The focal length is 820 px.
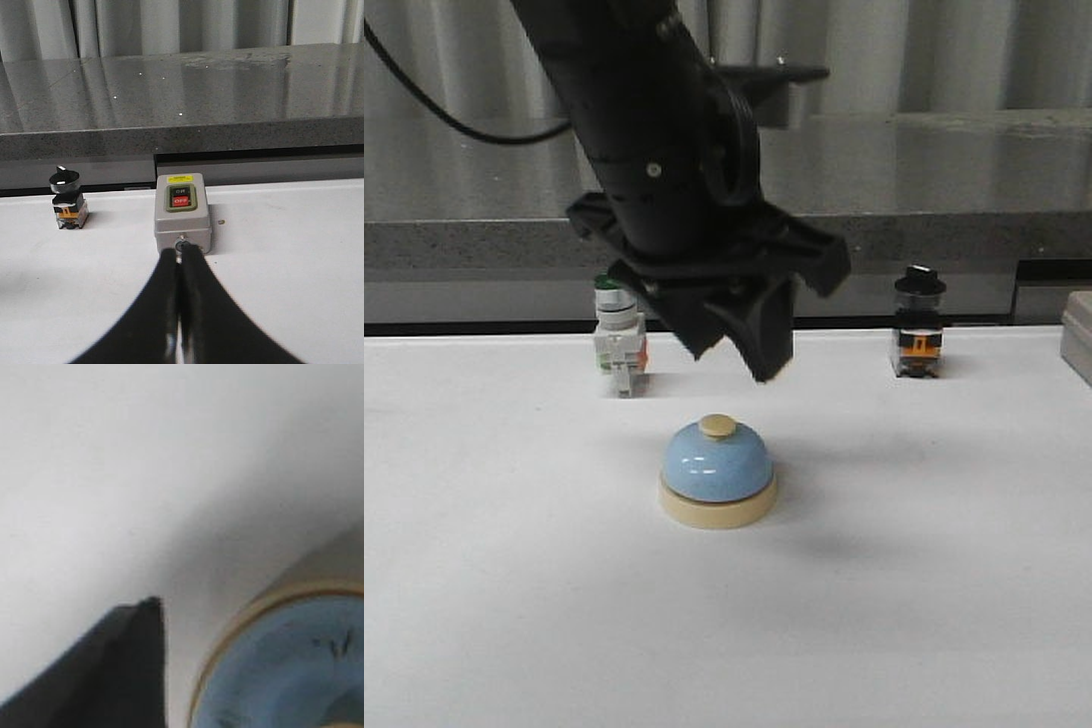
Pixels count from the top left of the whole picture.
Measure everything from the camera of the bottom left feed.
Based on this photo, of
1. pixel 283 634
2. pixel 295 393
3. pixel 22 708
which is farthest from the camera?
pixel 295 393

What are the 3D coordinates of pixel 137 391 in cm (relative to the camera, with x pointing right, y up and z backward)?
(-1.0, 3.5, -18.8)

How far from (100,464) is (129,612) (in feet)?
0.247

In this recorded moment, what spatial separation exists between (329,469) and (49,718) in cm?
10.7

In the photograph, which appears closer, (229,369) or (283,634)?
(283,634)

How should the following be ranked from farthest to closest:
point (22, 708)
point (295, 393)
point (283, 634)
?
point (295, 393), point (283, 634), point (22, 708)

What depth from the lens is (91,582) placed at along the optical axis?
0.193 meters

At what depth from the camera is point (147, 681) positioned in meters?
0.124

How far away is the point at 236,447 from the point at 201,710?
59mm

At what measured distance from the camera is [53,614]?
0.195 metres

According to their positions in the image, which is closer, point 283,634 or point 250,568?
point 283,634

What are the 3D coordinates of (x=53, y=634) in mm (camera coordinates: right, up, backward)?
(-28, -19, -195)

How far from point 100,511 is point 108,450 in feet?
0.045

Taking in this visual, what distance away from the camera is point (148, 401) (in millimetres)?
188

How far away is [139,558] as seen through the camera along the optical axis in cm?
19.1

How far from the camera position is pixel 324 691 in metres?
0.151

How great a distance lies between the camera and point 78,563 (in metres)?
0.193

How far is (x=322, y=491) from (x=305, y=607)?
0.034 m

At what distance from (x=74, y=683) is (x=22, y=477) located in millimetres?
101

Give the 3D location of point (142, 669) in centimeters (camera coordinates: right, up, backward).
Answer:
(-0.5, -1.7, -12.1)

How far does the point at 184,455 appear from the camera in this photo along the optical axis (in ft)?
0.614

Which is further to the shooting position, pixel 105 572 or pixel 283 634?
pixel 105 572

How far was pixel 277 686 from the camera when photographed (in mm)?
156
